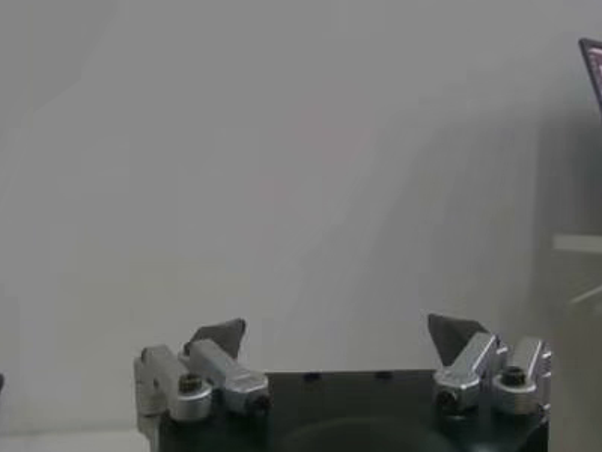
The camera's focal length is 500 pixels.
Operator: How do point (128, 205) and point (578, 107) compare, which is closer to the camera?
Robot: Point (128, 205).
Operator: How do point (553, 333) and point (125, 68) compare, which is closer to the camera?
Robot: Point (125, 68).
Operator: How do point (560, 401) and point (146, 113) compare, which is closer to the camera?
Robot: Point (146, 113).
